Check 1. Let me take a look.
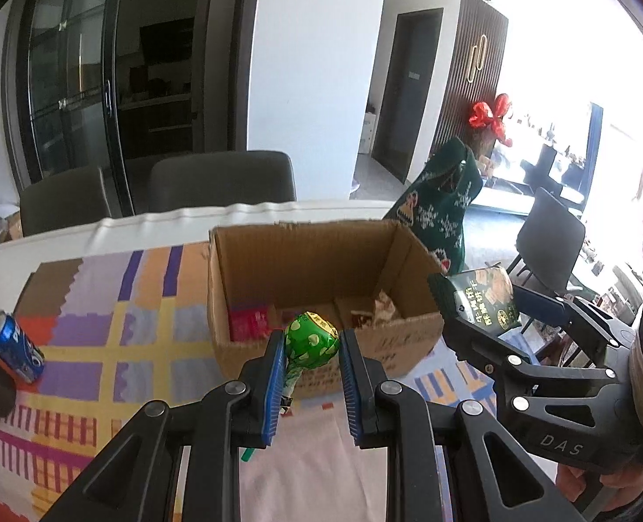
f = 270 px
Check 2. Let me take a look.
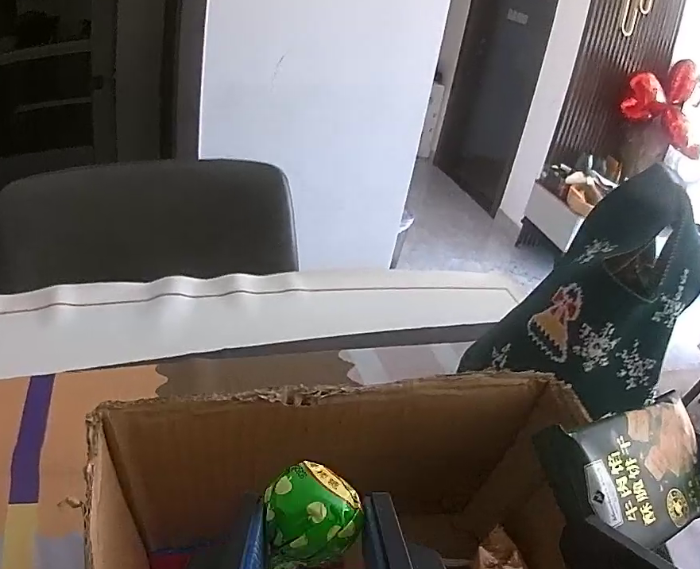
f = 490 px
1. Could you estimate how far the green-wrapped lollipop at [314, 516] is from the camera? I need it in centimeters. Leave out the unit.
9.8
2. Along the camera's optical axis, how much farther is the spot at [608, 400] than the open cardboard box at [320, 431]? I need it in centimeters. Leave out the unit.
10.4
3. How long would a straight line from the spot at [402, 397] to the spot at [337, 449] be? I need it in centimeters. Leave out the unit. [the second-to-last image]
24.5
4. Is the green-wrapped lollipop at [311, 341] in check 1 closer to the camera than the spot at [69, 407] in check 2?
yes
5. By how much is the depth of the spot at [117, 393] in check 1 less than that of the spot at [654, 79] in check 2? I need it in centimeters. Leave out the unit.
179.1
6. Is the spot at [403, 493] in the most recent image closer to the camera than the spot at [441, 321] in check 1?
no
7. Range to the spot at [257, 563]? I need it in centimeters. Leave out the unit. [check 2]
8.5
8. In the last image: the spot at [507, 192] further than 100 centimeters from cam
yes
